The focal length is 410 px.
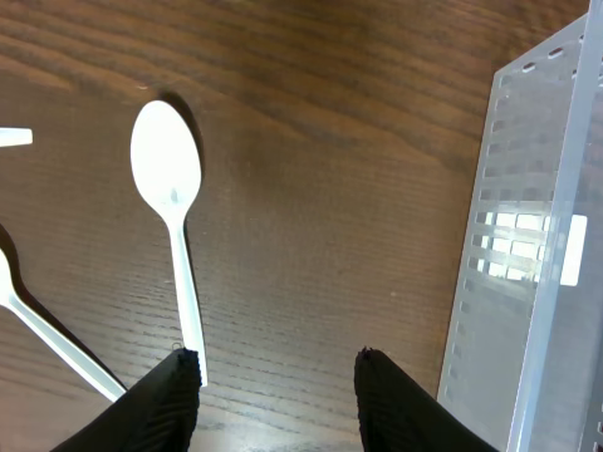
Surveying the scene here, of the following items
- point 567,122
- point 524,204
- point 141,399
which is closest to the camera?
point 141,399

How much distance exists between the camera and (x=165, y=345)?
0.240 m

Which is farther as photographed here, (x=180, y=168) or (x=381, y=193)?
(x=381, y=193)

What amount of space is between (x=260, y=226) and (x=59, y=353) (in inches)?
5.55

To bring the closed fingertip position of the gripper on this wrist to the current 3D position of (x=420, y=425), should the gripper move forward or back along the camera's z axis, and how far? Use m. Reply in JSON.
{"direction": "back", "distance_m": 0.034}

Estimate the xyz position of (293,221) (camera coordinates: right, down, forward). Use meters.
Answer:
(-0.006, -0.003, 0.246)

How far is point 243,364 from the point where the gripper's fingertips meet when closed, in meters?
0.165

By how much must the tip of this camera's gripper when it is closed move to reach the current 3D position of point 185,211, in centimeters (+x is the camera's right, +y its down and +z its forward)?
(-6.0, -4.2, 13.9)

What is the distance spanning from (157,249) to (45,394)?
0.364 ft

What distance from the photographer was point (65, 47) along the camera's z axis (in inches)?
8.63

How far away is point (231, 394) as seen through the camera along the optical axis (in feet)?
0.817

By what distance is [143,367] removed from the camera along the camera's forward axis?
0.240 meters

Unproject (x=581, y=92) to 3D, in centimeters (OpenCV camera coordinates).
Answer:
(11.8, -5.7, 17.9)

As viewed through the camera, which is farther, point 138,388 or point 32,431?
point 32,431

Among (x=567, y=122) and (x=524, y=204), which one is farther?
(x=524, y=204)

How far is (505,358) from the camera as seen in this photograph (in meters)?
0.199

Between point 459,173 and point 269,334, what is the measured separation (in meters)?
0.154

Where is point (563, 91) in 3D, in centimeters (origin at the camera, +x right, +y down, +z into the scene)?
(11.6, -6.0, 18.9)

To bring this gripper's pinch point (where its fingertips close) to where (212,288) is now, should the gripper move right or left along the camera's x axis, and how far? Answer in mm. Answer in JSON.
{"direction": "left", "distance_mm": 46}

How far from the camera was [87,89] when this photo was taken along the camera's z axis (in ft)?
0.731

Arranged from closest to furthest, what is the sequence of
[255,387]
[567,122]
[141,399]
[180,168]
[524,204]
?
1. [141,399]
2. [567,122]
3. [524,204]
4. [180,168]
5. [255,387]

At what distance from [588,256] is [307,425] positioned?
21.1 centimetres

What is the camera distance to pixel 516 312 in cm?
19.6

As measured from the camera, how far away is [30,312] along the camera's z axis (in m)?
0.226

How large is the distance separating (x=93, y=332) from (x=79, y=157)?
0.337 ft

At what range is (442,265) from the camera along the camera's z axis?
10.34 inches
